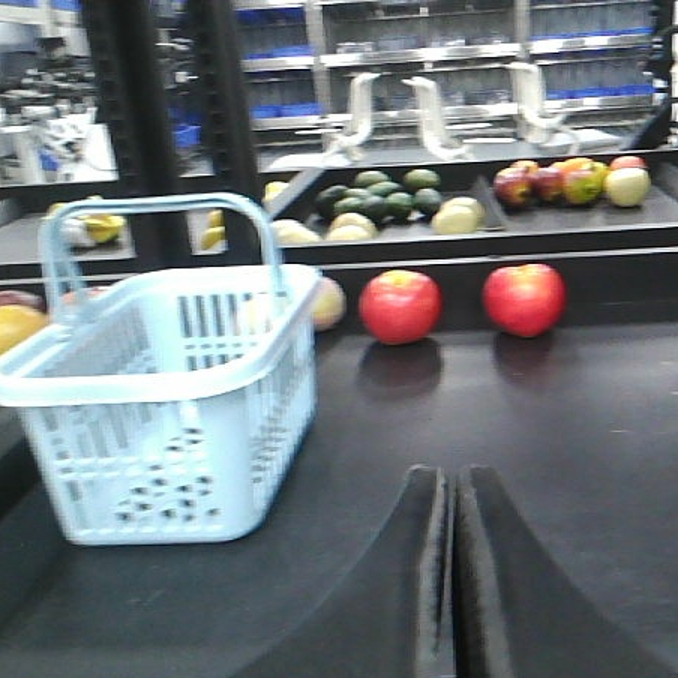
Before I do anything, I need to know how wide the apple @ (524, 296) is. Report lengths in millimeters.
99 millimetres
